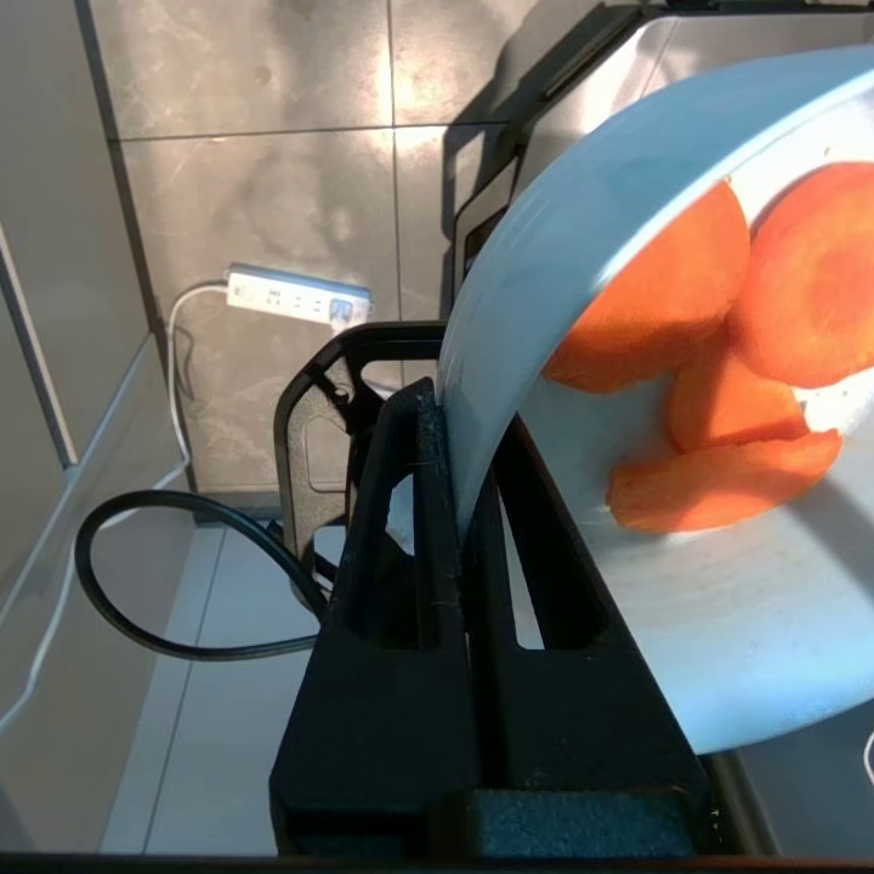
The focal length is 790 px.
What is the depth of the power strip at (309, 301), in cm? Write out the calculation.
True size ~ 21.2 cm
Edge pixels: (227, 286), (370, 313)
Size in the image = sqrt((370 - 227)**2 + (313 - 286)**2) = 146 px
Distance from the camera = focal length * true size / size in the image = 790 * 21.2 / 146 = 114.7 cm
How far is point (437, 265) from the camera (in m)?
1.150
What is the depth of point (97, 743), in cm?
85.4
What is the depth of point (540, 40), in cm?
97.3
